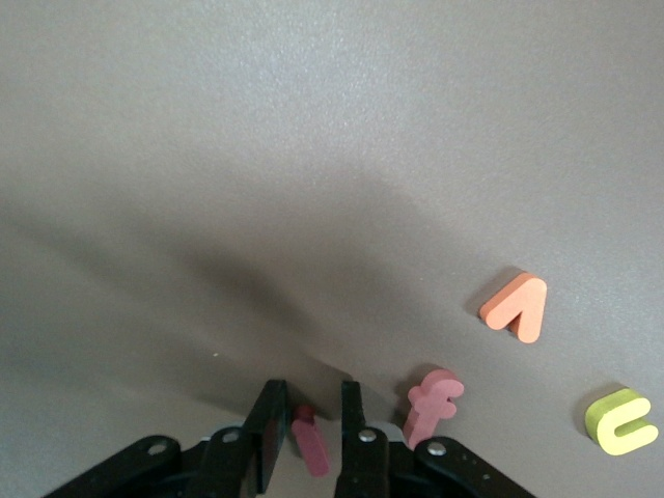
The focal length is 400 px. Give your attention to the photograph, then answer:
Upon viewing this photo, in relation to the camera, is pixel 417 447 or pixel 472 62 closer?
pixel 417 447

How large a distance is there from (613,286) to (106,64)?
7.68 inches

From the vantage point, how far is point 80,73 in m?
0.12

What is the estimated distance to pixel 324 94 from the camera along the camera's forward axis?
130 mm

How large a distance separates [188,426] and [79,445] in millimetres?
42

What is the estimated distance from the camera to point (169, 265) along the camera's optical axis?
0.14m

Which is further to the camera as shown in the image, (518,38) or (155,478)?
(518,38)

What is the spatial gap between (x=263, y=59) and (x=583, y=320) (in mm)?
152

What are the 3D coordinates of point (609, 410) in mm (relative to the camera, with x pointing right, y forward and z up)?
(110, 160, -63)

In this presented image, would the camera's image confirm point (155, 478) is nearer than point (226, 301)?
Yes

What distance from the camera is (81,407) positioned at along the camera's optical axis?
150 millimetres

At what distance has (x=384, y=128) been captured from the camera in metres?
0.13

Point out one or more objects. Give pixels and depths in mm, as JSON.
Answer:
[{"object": "pink f-shaped letter", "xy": [431, 405], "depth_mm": 152}]

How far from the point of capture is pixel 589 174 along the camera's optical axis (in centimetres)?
14.3

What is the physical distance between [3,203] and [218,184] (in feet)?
0.23

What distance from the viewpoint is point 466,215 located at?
0.470ft

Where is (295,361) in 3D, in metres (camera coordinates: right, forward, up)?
(-0.015, 0.152, -0.041)

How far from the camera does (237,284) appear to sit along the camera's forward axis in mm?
143
